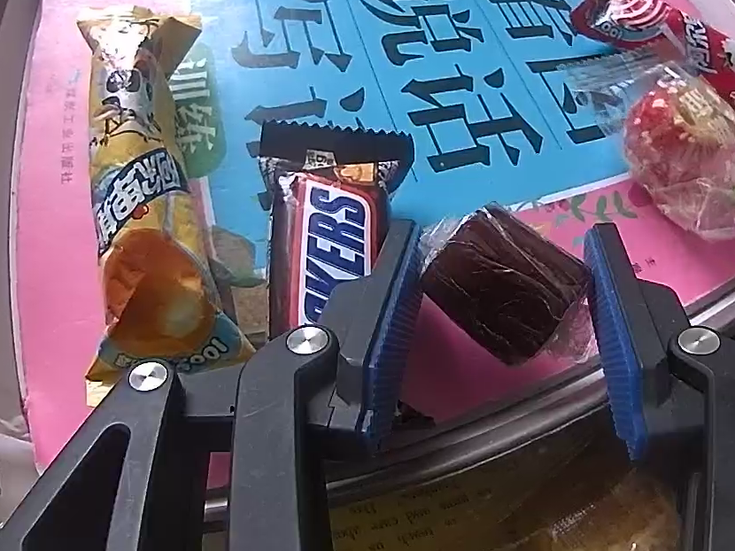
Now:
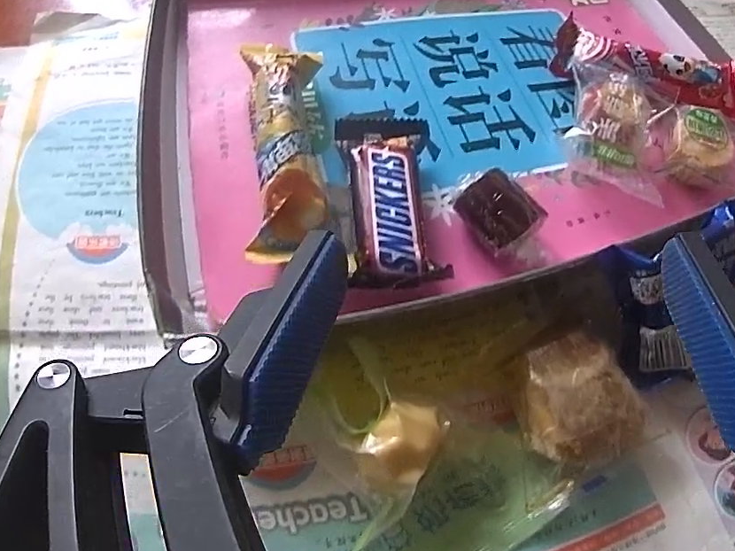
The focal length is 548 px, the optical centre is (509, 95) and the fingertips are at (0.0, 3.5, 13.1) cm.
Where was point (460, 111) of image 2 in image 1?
[427, 102]
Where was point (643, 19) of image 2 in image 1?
out of view
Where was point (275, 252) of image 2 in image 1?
[118, 380]
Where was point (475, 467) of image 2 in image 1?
out of view
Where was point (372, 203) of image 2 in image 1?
[301, 285]
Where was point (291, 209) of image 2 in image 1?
[147, 301]
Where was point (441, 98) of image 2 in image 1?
[399, 83]
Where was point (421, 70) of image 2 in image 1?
[371, 38]
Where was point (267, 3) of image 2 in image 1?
out of view
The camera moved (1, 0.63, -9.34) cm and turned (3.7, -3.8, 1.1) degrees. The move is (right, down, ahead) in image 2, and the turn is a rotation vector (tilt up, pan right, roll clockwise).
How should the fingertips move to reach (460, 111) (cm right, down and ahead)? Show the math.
Same point in image 1: (427, 102)
Lens distortion: small
Corrected for the turn = (427, 102) rotated by (-3.7, 3.8, -1.1) degrees = (464, 139)
Disparity in y = 139 - 111 = 28 px
Pixels from centre = 139 - 95 = 44 px
Depth = (focal length · move down - pixels from centre · move ahead) / disparity = (548 · 0.63 - 44 · (-9.34)) / 28 = (345.24 - (-410.96)) / 28 = 756.2 / 28 = 27.0 cm
Right of the camera = (x - centre x) · depth / focal length = (460 - 509) · 27.0 / 548 = -2.4 cm
Down from the camera = (y - centre y) · depth / focal length = (111 - 95) · 27.0 / 548 = 0.8 cm
From the fingertips = (right, down, depth) - fingertips = (-2.4, 0.8, 27.0) - (0.0, 3.5, 13.1) = (-2.4, -2.7, 13.9) cm
Would the fingertips close on that exact spot? no
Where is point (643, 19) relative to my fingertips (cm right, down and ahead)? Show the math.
Same point in image 1: out of view, so can't triangulate
Estimated depth ≈ 36.5 cm
Right of the camera ≈ 9.1 cm
Down from the camera ≈ -5.2 cm
From the fingertips = (right, down, depth) - fingertips = (9.1, -5.2, 36.5) - (0.0, 3.5, 13.1) = (9.1, -8.7, 23.4) cm
Would the fingertips close on that exact spot? no
